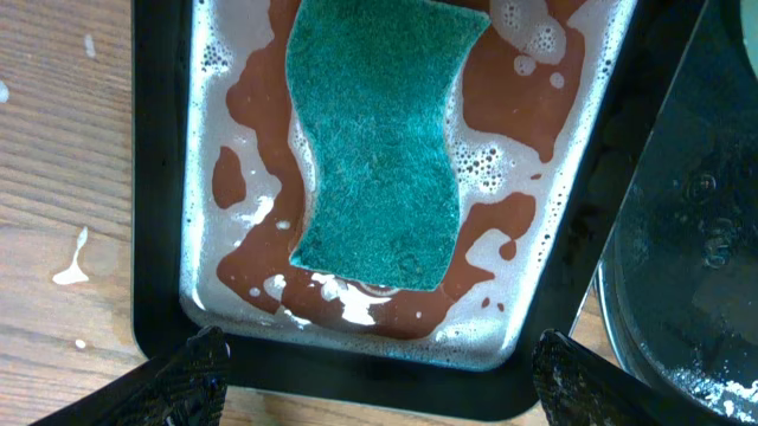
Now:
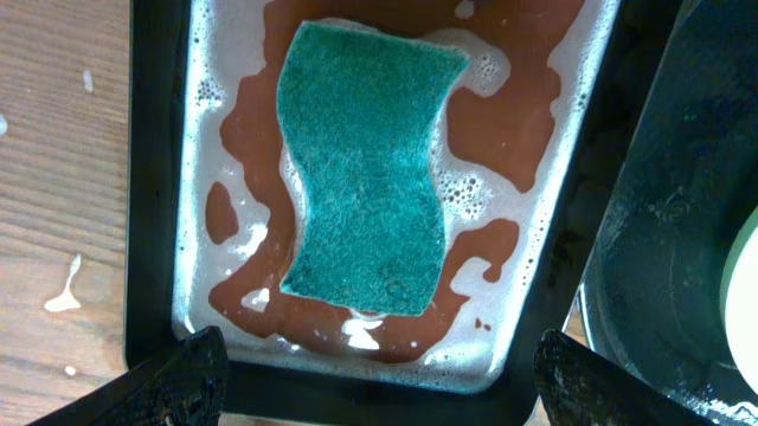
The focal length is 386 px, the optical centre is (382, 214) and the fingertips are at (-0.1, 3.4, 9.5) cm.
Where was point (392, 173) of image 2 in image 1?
[407, 142]
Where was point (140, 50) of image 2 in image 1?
[142, 9]
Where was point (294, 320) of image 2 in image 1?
[303, 294]
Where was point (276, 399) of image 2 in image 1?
[285, 374]
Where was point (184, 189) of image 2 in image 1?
[190, 160]
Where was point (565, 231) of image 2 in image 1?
[584, 205]
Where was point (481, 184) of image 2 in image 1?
[501, 154]
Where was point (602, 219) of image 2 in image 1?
[625, 193]
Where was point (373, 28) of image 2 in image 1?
out of view
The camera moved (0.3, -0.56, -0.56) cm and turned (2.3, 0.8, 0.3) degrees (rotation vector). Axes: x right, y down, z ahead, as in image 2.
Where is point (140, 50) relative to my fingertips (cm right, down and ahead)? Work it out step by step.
In image 1: (142, 9)
Lens distortion: small
With the camera's turn undone = (142, 9) rotated by (-2.3, -0.8, -0.3) degrees = (138, 28)
Shift in y = 28 - 50 = -22 px
Pixels from centre = 28 - 214 = -186 px
Depth = (focal length * move down - pixels from centre * move ahead) / shift = (386 * (-0.56) - (-186) * (-0.56)) / (-22) = (-216.16 - 104.16) / (-22) = -320.32 / (-22) = 14.6 cm
Right of the camera = (x - centre x) * depth / focal length = (140 - 382) * 14.6 / 386 = -9.2 cm
Down from the camera = (y - centre y) * depth / focal length = (50 - 214) * 14.6 / 386 = -6.2 cm
Offset = (right, down, depth) - fingertips = (-9.2, -6.2, 14.6) - (-0.1, 3.4, 9.5) = (-9.1, -9.6, 5.1) cm
Would closing now pinch that exact spot? no
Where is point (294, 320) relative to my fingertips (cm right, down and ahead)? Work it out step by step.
In image 1: (303, 294)
Lens distortion: small
With the camera's turn undone = (303, 294) rotated by (-2.3, -0.8, -0.3) degrees = (297, 311)
Shift in y = 311 - 320 = -9 px, too small to triangulate
Depth by eye ≈ 19.6 cm
Right of the camera = (x - centre x) * depth / focal length = (294 - 382) * 19.6 / 386 = -4.5 cm
Down from the camera = (y - centre y) * depth / focal length = (320 - 214) * 19.6 / 386 = 5.4 cm
Offset = (right, down, depth) - fingertips = (-4.5, 5.4, 19.6) - (-0.1, 3.4, 9.5) = (-4.4, 2.0, 10.1) cm
Would closing now pinch that exact spot? no
